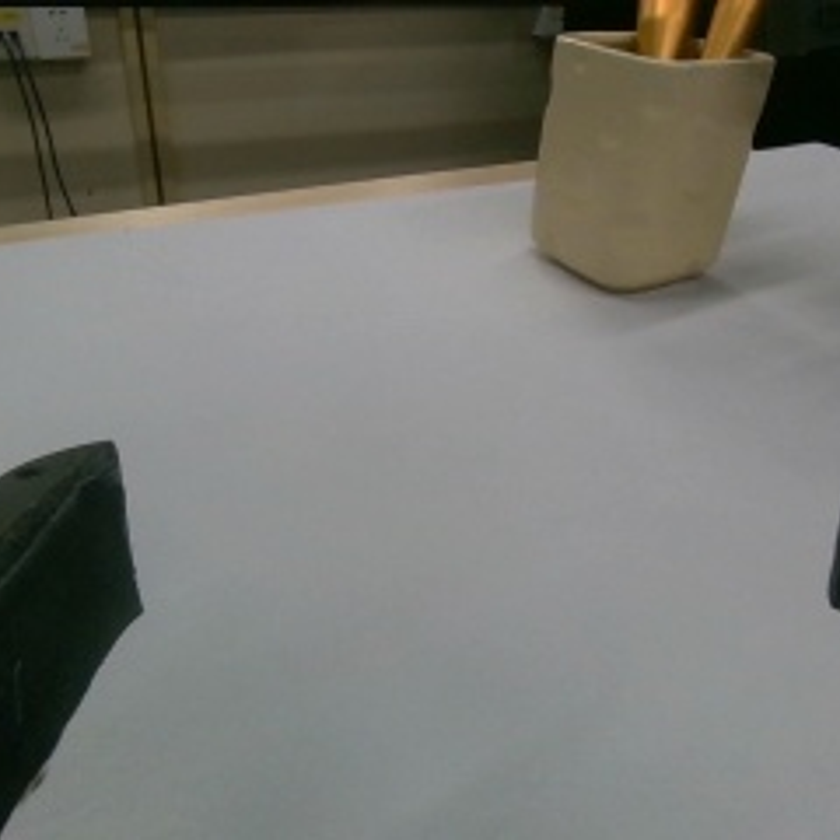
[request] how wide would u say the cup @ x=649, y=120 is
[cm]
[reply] The width of the cup @ x=649, y=120 is 9.8 centimeters.
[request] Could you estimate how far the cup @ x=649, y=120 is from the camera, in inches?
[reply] The camera sees the cup @ x=649, y=120 at a depth of 12.9 inches.
